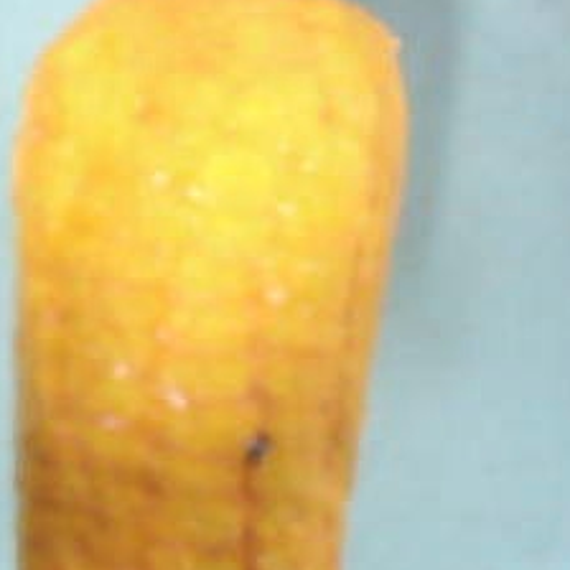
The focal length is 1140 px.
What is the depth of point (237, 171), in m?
0.092
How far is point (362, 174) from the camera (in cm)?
9.7
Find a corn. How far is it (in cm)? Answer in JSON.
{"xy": [204, 474], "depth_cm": 9.4}
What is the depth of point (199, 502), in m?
0.094
